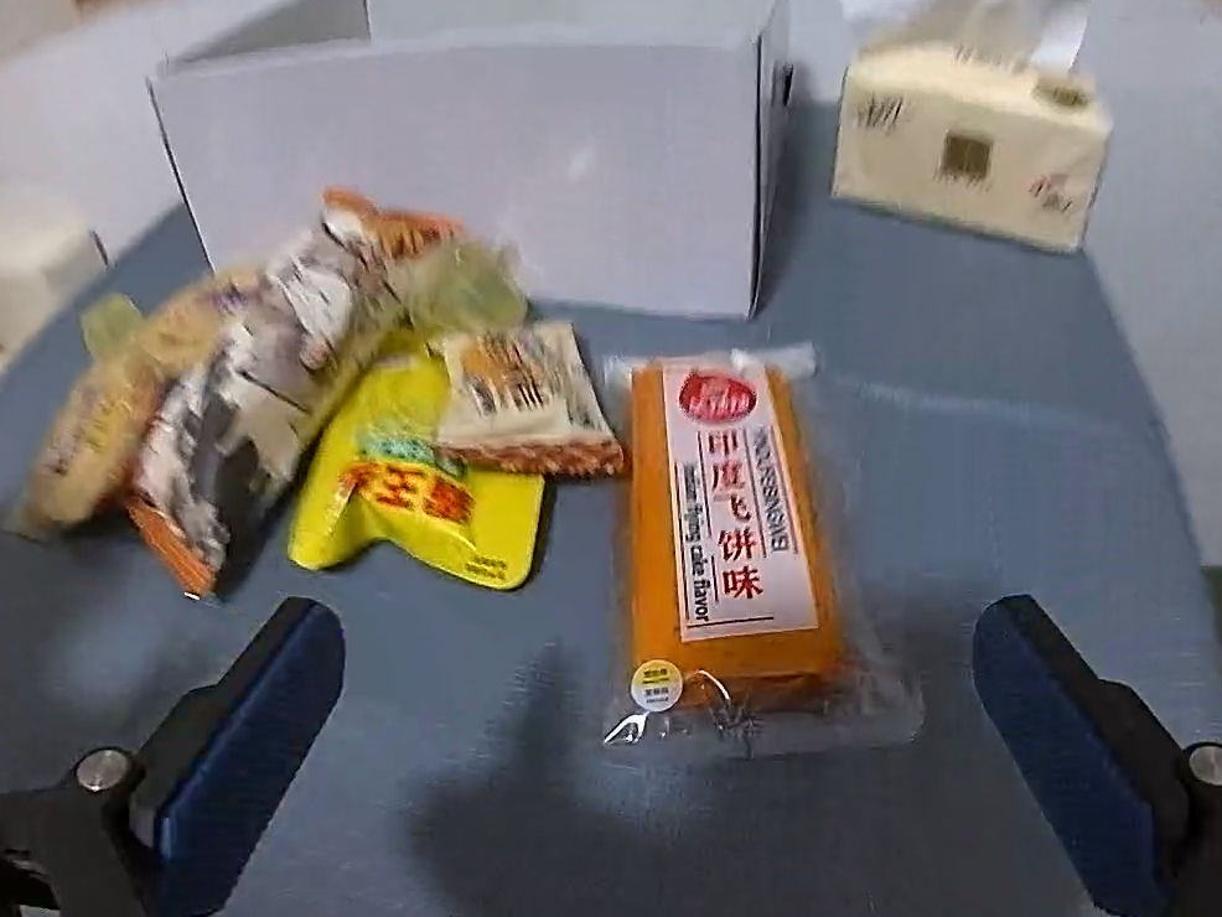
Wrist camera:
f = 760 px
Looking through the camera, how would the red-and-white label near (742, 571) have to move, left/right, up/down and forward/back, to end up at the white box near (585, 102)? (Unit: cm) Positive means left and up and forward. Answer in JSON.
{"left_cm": 4.9, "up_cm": 15.3, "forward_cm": 5.3}
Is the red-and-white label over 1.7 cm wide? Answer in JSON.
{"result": true}
